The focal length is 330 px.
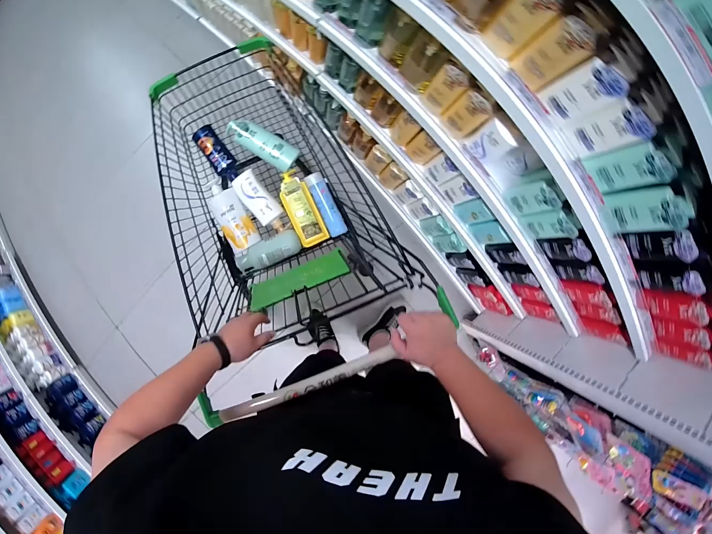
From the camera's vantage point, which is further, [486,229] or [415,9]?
[486,229]

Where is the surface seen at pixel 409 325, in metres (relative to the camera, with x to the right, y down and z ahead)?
(0.095, 0.102, 0.564)

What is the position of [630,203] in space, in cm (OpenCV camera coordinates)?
(47.9, -11.3, 41.2)

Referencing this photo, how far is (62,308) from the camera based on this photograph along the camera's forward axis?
1.350 meters

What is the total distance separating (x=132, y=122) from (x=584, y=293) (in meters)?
2.167

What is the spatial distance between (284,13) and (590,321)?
1.340 m

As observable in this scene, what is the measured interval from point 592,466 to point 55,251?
2.730m

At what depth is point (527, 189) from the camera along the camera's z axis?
689 mm

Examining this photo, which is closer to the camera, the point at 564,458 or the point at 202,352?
the point at 202,352

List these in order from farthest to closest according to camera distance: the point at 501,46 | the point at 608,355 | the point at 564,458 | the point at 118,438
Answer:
the point at 564,458 > the point at 608,355 > the point at 501,46 > the point at 118,438

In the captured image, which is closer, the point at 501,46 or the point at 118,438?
the point at 118,438

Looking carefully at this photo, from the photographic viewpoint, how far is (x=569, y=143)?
0.456m

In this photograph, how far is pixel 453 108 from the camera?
67.6 centimetres

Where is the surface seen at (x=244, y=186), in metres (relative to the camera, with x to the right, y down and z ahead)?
(-0.341, -0.253, 0.958)

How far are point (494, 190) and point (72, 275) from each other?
2.075m

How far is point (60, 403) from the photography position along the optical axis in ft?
3.289

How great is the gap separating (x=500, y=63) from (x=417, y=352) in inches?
20.73

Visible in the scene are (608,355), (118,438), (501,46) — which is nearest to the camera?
(118,438)

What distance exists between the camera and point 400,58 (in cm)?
66.9

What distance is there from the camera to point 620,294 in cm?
55.1

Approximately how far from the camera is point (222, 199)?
0.956 meters

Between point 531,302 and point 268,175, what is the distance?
3.352 feet

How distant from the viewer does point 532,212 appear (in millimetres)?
708
